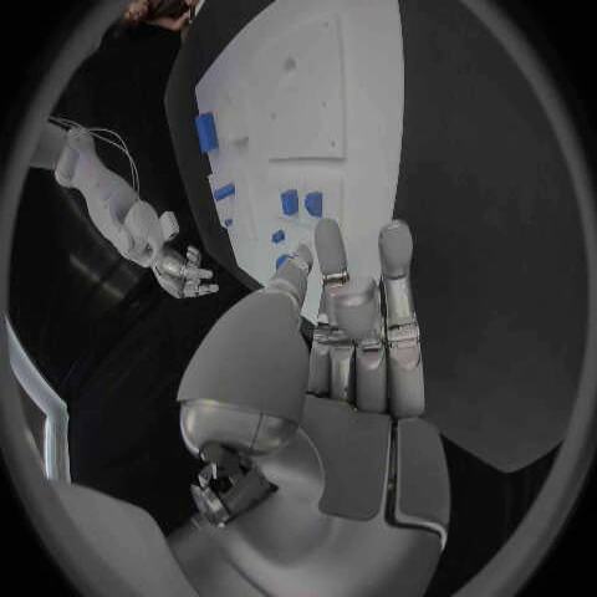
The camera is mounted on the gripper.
**What's the range from the camera to the spot at pixel (343, 194), in millimeters? Number only.**
170

**what is distance of the spot at pixel (346, 122) to the camera
Report lengths in millimeters. Number only.**
126

**i need the depth for the spot at pixel (172, 392)
Report lengths in millimeters. Number only.**
635

